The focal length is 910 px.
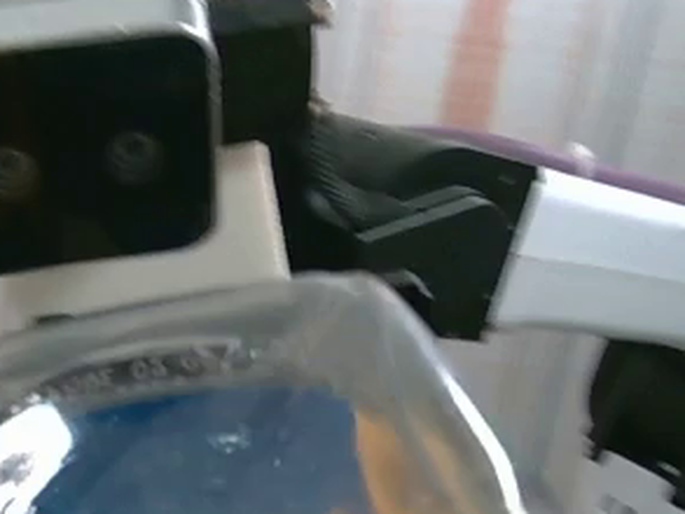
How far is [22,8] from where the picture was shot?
115 millimetres

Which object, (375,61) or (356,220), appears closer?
(356,220)

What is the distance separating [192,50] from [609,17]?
2.124ft

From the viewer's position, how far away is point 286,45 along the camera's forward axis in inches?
5.27

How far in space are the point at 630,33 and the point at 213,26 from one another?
64.6 centimetres

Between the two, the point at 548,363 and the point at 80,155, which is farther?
the point at 548,363

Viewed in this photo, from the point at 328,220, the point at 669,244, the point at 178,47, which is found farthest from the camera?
the point at 669,244

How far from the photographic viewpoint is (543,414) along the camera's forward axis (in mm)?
782

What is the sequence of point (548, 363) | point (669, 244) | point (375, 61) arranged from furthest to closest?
1. point (548, 363)
2. point (375, 61)
3. point (669, 244)

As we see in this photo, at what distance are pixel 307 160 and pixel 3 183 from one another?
12.5 cm

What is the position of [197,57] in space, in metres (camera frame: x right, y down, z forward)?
(-0.019, -0.026, 0.120)

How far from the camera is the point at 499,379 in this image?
76.8 centimetres

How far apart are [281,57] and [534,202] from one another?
18.0 centimetres

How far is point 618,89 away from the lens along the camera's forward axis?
2.391 feet

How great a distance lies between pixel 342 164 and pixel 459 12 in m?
0.460

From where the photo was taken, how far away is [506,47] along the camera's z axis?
707 millimetres

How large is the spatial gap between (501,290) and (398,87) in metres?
0.423

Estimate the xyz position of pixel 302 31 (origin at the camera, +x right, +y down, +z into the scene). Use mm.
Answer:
(-6, -32, 134)

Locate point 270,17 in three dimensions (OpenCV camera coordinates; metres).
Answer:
(-0.010, -0.033, 0.130)

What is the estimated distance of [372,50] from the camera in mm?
690

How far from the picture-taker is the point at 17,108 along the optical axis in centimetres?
11.7

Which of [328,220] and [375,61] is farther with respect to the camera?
[375,61]

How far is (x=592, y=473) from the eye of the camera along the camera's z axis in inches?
18.80
